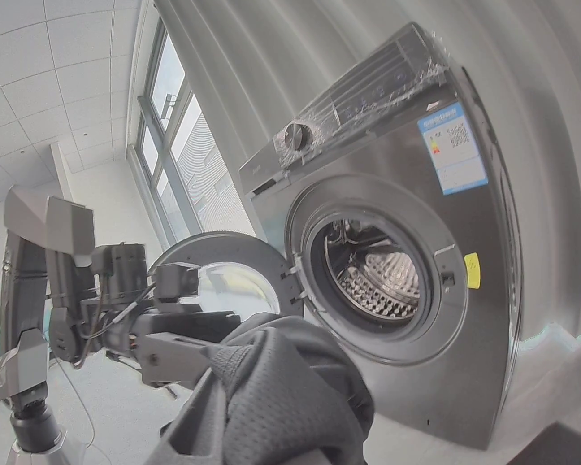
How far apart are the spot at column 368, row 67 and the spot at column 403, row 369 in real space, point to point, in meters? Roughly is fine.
Looks like 0.60m.
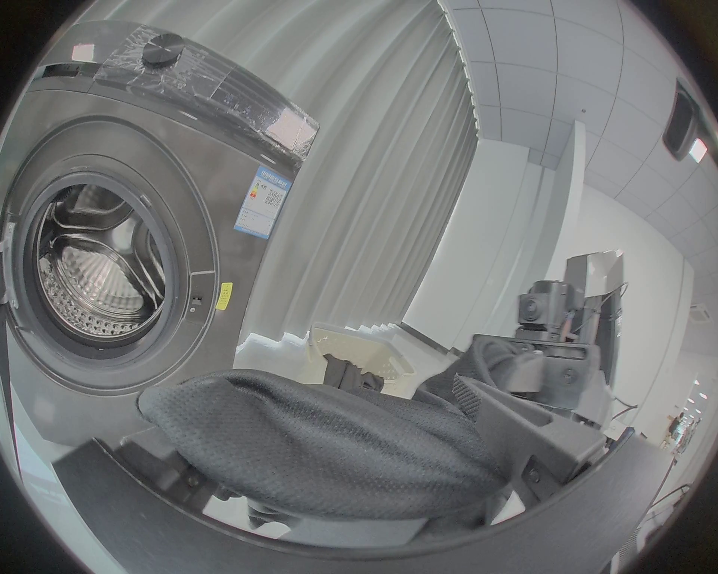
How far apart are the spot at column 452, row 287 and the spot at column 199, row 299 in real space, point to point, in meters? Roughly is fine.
Looks like 2.48m.
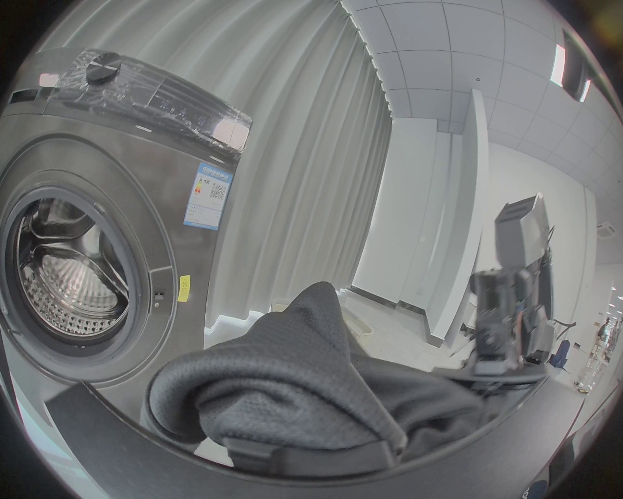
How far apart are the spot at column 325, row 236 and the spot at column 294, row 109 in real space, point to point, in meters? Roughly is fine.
Looks like 1.02m.
